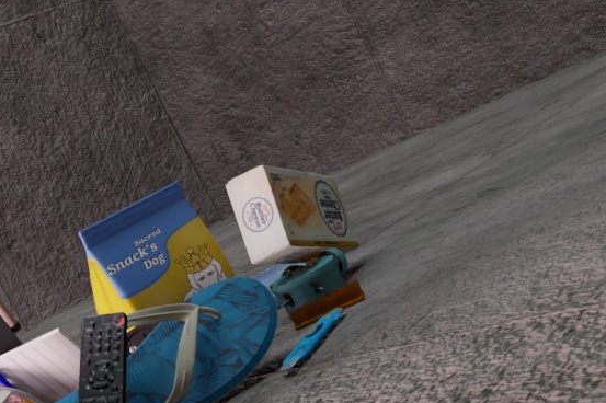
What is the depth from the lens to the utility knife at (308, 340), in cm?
99.6
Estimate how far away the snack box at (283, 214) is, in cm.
125.2
